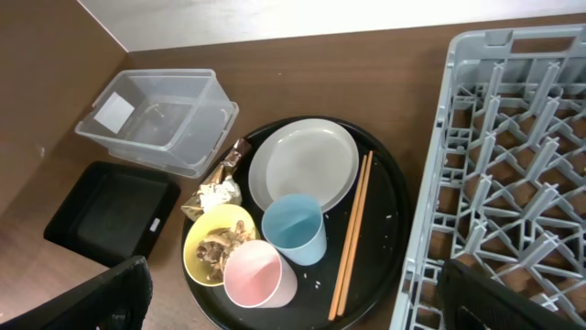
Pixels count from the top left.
Which side of the thin brown chopstick located at (361, 177), right or left as the camera sees it, would you poke so that it slides farther from the pink cup located at (259, 275)?
left
If the pink cup located at (259, 275) shifted slightly left in the frame, would the horizontal distance between the pink cup located at (259, 275) and the thin brown chopstick located at (361, 177) shrink?
no
Taking the top-left corner as the origin, which would have the maximum y pixel coordinate, the pink cup located at (259, 275) or the thin brown chopstick located at (361, 177)?
the pink cup
